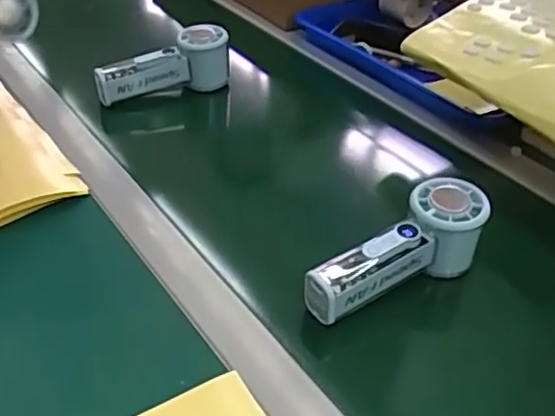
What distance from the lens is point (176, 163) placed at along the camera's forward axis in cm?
175.3

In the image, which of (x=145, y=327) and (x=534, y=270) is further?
(x=534, y=270)

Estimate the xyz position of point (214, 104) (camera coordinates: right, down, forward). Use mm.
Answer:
(-74, -122, 754)

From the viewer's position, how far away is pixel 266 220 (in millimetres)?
1812

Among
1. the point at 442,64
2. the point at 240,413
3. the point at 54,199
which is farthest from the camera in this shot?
the point at 442,64

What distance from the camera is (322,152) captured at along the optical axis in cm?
166.3

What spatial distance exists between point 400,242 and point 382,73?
1.121 feet

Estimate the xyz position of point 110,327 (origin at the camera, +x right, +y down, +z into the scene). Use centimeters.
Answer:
(-15.3, 11.0, 58.3)

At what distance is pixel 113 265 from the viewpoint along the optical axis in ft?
1.87

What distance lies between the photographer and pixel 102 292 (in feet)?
1.88

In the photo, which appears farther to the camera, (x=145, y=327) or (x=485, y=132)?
(x=485, y=132)

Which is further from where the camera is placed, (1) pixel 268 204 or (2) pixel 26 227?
(1) pixel 268 204

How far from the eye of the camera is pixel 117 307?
0.58 metres

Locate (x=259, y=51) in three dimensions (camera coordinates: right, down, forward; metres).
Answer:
(-0.028, -0.240, 0.981)

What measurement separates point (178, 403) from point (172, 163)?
1397 millimetres

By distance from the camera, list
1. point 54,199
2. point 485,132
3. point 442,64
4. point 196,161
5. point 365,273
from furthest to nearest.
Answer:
point 196,161 > point 485,132 > point 442,64 > point 54,199 > point 365,273

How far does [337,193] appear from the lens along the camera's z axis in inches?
68.31

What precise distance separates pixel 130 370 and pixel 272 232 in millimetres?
1244

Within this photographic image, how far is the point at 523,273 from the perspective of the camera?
695 millimetres

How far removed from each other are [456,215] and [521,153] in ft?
0.72

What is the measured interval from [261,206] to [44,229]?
4.122 feet

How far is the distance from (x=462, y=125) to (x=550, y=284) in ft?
0.62

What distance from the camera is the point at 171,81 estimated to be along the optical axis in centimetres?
71.2
